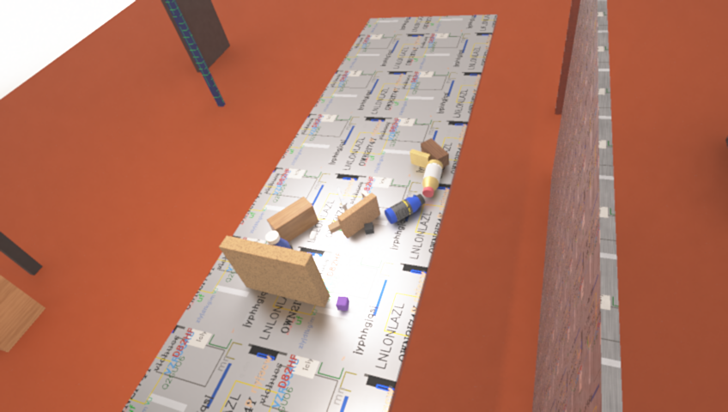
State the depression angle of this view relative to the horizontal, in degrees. About 46 degrees
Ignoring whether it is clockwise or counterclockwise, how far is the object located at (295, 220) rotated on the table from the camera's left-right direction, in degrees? About 36 degrees
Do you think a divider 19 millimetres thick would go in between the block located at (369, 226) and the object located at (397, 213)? Yes
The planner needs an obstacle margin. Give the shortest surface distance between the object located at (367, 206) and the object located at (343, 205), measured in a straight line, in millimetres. About 36 millimetres
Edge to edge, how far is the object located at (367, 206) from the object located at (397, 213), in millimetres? About 17 millimetres
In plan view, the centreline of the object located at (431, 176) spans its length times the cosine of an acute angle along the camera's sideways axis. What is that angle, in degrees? About 74 degrees
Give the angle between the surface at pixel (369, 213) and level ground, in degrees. About 90 degrees
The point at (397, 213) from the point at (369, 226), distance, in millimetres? About 81 millimetres
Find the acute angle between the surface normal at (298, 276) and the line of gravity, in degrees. About 90 degrees
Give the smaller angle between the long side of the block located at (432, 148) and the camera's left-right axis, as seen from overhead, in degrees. About 63 degrees
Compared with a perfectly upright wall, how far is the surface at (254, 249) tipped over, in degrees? About 89 degrees
